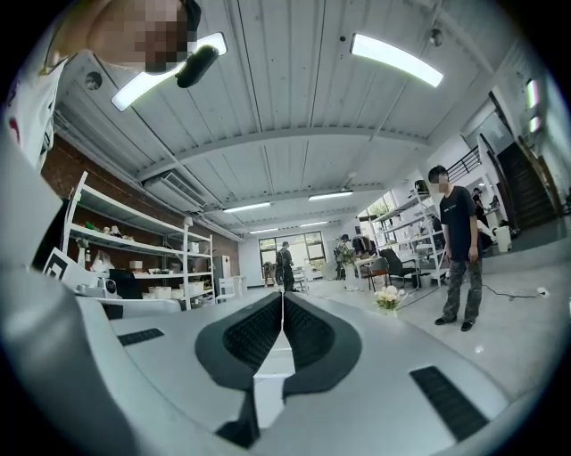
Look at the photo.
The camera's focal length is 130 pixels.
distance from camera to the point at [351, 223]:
814.4 centimeters.
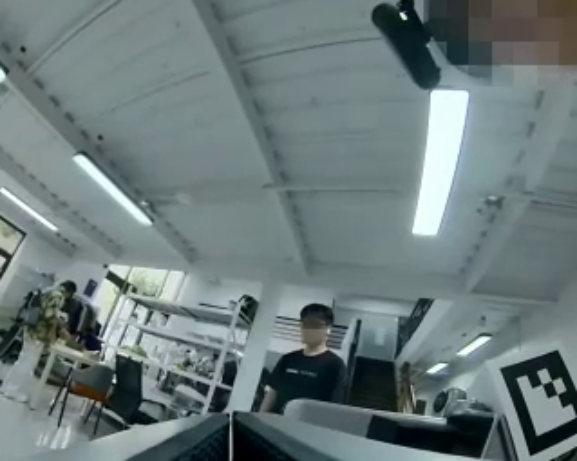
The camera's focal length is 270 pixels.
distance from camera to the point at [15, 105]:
304.7 centimeters.
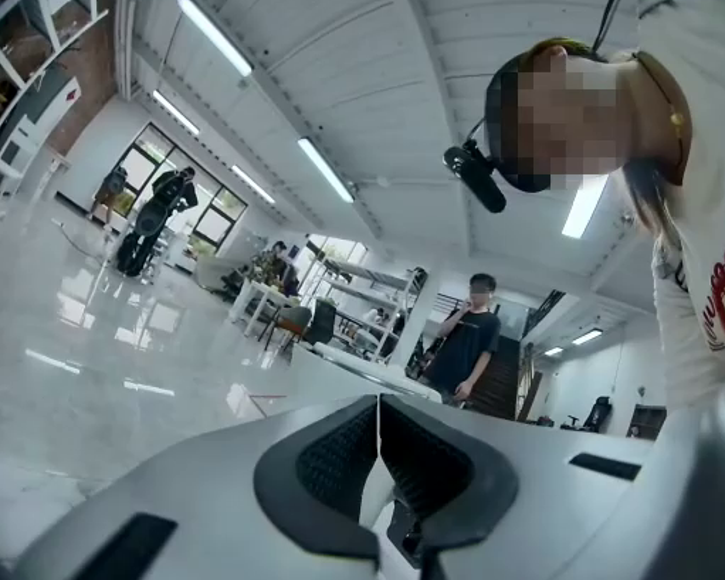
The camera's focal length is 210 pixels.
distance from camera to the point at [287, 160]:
518.1 centimeters.
